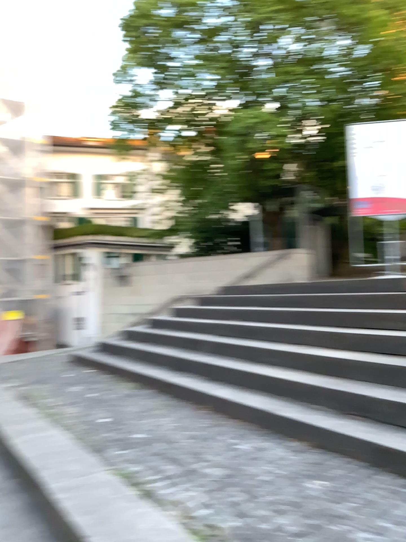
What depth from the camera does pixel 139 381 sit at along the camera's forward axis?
4.86m

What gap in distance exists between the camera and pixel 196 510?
201 cm

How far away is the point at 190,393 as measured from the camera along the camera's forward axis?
4.16 m

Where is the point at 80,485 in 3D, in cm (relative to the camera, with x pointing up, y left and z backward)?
(-113, 63, -234)

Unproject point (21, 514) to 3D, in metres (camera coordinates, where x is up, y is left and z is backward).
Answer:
(-1.28, 0.93, -2.34)

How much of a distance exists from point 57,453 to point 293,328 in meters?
2.72

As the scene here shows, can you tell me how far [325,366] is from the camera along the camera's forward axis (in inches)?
144

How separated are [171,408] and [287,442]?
47.0 inches

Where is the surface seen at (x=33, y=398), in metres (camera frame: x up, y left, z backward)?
(-1.27, 1.61, -4.33)

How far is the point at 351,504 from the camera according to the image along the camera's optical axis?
200 cm

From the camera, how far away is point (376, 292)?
15.6 feet

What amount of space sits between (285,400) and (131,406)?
1.31 meters

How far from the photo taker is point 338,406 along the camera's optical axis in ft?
10.0

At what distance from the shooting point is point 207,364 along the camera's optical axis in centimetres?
470

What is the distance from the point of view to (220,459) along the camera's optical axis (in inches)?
102

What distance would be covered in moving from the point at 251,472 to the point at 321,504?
47 cm
